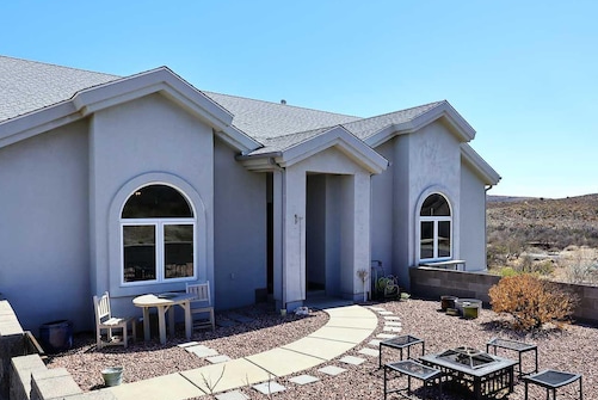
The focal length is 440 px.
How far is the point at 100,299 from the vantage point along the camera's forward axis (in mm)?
9833

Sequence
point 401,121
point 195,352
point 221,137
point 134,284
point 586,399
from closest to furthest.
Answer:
point 586,399
point 195,352
point 134,284
point 221,137
point 401,121

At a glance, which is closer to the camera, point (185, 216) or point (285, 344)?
point (285, 344)

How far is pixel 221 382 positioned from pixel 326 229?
7916mm

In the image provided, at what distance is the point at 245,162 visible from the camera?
13.0 metres

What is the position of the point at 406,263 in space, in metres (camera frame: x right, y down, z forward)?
(3.86, 2.27, 15.40)

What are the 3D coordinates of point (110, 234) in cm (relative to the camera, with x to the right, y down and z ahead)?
(-437, 82, 1042)

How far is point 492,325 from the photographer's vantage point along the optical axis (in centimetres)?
1059

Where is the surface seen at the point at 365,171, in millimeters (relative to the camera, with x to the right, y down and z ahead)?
(2145, -907, 13924)

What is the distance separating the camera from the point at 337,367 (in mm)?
7696

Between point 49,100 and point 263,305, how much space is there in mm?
8187

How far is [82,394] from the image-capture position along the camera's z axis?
457 cm

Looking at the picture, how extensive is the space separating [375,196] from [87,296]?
9.57 metres

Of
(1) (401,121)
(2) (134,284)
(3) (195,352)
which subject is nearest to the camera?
(3) (195,352)

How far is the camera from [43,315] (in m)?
10.4

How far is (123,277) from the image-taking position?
34.7 feet

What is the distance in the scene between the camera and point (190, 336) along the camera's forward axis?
986 cm

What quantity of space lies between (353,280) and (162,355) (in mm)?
6748

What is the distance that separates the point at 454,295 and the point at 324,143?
252 inches

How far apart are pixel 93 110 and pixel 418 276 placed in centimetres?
1099

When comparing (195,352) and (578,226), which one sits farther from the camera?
(578,226)

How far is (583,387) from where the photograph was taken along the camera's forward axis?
6535mm

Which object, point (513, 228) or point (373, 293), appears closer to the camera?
point (373, 293)
